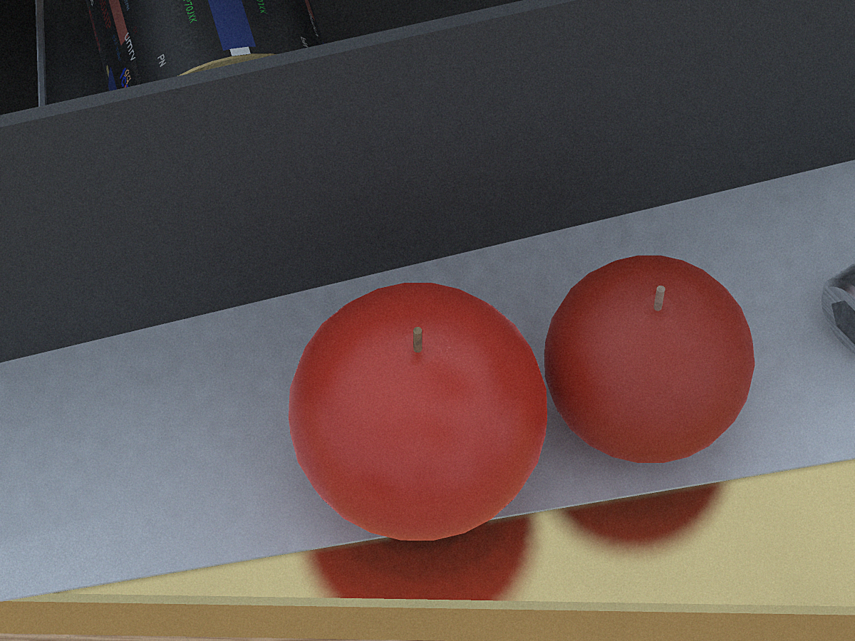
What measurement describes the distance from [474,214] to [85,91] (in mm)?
154

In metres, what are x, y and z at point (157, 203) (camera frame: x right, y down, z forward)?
(-0.083, -0.036, 0.646)

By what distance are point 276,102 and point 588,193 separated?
5.29 inches

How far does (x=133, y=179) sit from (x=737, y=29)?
193 millimetres

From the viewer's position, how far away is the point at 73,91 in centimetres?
75.1

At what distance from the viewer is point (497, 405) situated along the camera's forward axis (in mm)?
611

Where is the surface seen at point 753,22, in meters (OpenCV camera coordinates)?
(0.102, -0.093, 0.655)

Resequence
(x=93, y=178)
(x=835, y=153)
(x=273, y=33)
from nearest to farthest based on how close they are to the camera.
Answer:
1. (x=93, y=178)
2. (x=273, y=33)
3. (x=835, y=153)

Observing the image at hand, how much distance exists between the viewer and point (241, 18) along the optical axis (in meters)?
0.674

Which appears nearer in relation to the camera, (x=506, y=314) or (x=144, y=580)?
(x=144, y=580)

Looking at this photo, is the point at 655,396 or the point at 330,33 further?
the point at 330,33

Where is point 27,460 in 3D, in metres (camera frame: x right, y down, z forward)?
(-0.129, 0.045, 0.674)

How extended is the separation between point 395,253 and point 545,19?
0.379ft

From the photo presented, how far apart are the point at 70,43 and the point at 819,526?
31.9 cm

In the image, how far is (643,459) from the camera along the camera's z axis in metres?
0.648

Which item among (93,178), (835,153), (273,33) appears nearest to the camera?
(93,178)

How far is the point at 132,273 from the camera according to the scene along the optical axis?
0.673m

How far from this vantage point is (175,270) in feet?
2.225

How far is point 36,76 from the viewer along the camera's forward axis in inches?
29.29

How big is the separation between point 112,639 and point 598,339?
0.764m

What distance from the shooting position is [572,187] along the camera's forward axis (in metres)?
0.703

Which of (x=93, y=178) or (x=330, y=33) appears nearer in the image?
(x=93, y=178)

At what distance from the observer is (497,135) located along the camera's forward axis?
66.6 cm
